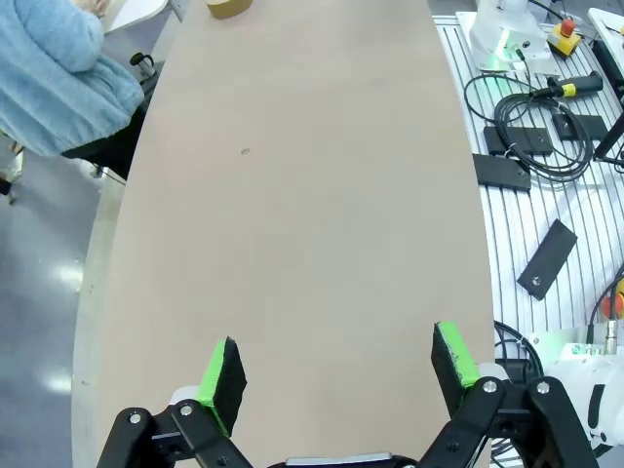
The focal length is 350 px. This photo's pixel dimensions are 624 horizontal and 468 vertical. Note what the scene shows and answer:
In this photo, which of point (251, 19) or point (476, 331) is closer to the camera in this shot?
point (476, 331)

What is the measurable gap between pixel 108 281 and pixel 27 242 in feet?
5.907

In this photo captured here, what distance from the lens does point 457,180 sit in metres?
0.472

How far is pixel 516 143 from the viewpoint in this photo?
0.593 metres

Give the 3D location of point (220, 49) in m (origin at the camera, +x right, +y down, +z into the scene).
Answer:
(-0.204, -0.426, 0.649)

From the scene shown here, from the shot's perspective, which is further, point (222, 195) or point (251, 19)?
point (251, 19)

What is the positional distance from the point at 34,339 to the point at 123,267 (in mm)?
1553

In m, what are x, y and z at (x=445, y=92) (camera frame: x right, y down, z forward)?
(0.213, -0.261, 0.519)

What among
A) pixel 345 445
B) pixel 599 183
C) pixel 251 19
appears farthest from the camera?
pixel 251 19

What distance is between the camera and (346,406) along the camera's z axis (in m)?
0.412

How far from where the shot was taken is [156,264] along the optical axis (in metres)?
0.515

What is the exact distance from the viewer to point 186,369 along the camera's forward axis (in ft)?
1.503

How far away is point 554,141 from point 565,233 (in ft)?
0.696

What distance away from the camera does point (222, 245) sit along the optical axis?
19.85 inches

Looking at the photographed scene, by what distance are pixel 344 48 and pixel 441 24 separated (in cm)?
38.6

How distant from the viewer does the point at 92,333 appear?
1.361 m

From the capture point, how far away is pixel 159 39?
1.965 m

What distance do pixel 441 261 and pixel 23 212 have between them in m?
2.470

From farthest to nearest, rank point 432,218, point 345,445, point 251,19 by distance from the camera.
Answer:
point 251,19 → point 432,218 → point 345,445

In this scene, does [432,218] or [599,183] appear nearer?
[432,218]

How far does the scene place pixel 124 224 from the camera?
21.63 inches

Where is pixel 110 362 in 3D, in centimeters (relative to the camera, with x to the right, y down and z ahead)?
(-33.1, 18.1, 48.0)

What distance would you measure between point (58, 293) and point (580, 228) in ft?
6.822
